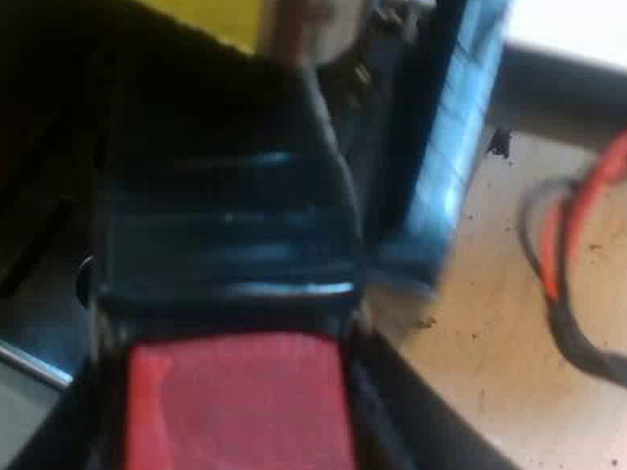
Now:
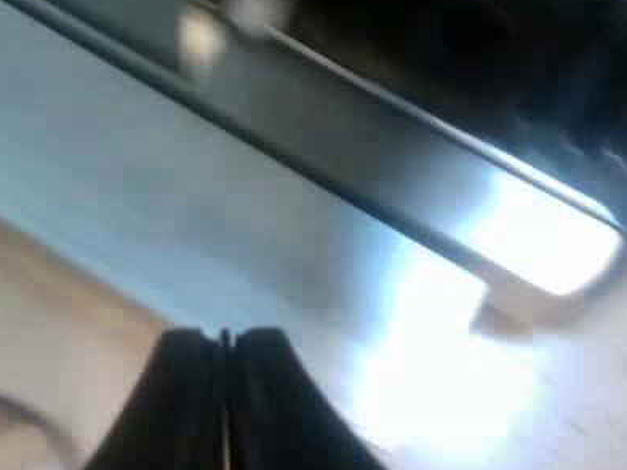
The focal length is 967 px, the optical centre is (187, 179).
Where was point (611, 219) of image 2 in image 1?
out of view
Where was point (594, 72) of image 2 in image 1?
hidden
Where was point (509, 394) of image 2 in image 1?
out of view
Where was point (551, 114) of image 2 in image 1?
hidden
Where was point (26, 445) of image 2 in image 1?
out of view
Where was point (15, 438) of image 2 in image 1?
out of view
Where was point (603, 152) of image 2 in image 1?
hidden
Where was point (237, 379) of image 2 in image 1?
on the gripper
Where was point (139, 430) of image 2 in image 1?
on the gripper
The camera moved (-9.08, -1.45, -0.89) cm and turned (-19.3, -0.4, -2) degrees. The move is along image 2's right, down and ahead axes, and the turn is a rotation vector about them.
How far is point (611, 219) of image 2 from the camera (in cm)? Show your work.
In image 1: out of view, so can't triangulate
Depth by eye ≈ 24.7 cm
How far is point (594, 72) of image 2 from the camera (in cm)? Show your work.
In image 1: hidden, so can't triangulate
Depth by eye ≈ 25.5 cm
